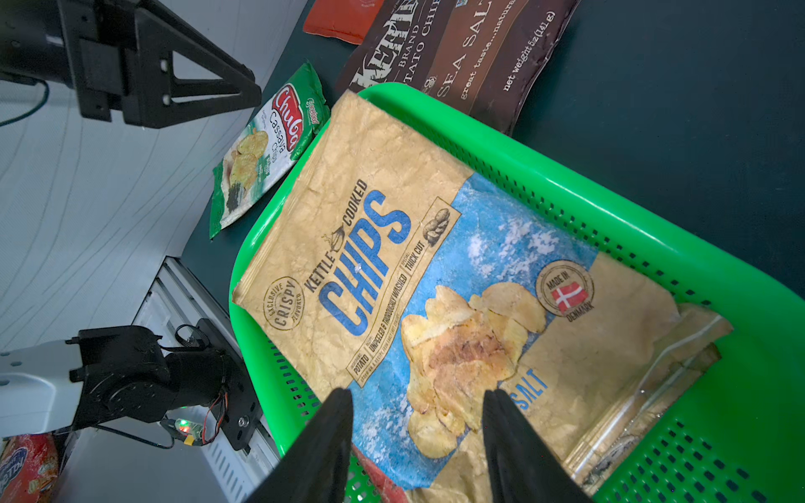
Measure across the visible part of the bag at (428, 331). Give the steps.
Real size ≈ 31.0 cm
Endpoints: (268, 234), (627, 453)
Size in pixels = sqrt((627 - 268)^2 + (453 - 234)^2) = 421 px
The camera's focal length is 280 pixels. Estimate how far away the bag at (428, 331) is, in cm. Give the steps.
Depth = focal length * real size / size in pixels = 280 * 31.0 / 421 = 20.6 cm
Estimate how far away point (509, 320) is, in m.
0.183
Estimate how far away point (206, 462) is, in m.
0.371
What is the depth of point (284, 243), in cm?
26.3
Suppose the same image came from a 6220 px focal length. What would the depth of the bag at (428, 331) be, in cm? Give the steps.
Depth = focal length * real size / size in pixels = 6220 * 31.0 / 421 = 458.0 cm
